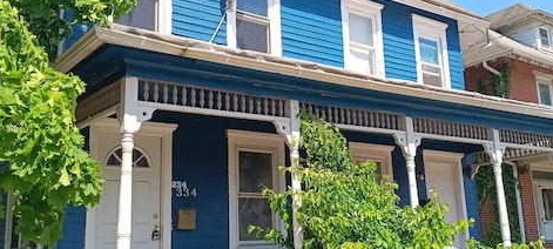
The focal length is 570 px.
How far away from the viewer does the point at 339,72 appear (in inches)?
302

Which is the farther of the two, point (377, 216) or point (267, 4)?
point (267, 4)

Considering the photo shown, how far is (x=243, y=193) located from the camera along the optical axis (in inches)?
367

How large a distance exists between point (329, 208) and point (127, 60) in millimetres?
2812

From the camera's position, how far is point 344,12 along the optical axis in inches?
450

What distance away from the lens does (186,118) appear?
8.76 meters

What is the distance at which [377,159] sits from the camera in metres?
11.2

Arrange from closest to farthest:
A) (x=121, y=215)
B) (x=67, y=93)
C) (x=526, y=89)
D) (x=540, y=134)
(x=67, y=93)
(x=121, y=215)
(x=540, y=134)
(x=526, y=89)

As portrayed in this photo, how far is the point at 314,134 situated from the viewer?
7.41 meters

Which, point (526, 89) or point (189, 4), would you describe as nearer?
point (189, 4)

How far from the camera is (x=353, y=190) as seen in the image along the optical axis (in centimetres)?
698

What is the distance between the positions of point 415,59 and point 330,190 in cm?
639

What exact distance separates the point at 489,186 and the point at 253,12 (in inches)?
306

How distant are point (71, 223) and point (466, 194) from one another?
8.73 metres

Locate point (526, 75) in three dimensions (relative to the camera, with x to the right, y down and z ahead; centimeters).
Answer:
(727, -142, 1632)

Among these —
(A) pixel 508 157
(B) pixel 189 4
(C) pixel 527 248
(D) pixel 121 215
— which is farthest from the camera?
(A) pixel 508 157

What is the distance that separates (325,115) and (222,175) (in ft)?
6.72

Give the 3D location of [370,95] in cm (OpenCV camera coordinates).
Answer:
(138, -42, 831)

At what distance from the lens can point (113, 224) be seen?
804 centimetres

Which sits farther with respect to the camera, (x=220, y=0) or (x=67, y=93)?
(x=220, y=0)

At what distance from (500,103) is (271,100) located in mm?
4592

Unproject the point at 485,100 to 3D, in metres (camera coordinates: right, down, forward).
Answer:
(3.52, -0.41, 9.50)

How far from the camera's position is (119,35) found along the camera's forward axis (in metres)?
5.76
